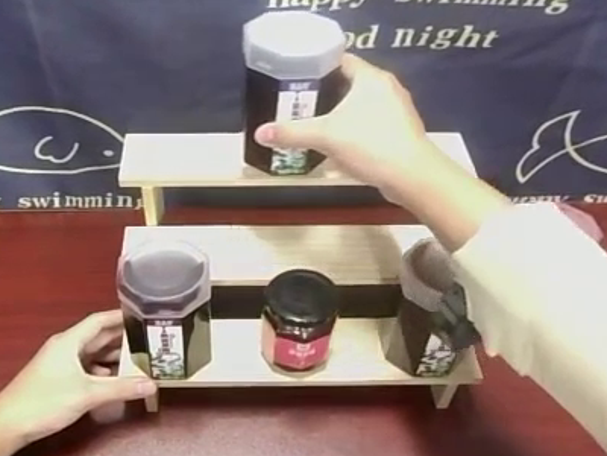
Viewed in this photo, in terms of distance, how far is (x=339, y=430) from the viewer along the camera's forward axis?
0.607 m

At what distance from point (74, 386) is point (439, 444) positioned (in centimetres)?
30.4

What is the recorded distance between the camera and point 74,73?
2.030ft

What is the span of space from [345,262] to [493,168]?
27.6cm

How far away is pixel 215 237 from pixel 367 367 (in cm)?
17.4

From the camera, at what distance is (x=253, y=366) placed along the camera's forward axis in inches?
23.05

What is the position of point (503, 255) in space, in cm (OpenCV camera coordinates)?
(10.8, 1.6, 39.9)

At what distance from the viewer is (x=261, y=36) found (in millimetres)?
474

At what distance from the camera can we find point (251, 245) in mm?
605

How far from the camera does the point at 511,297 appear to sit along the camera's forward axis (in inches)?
15.74

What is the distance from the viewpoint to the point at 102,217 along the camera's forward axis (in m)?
0.814

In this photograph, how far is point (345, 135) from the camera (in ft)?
1.525

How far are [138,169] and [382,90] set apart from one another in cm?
21.4

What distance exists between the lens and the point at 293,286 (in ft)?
1.743

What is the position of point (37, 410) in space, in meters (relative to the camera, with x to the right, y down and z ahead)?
(-0.196, 0.149, 0.510)

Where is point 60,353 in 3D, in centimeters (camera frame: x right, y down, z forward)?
(-19.0, 10.9, 54.4)
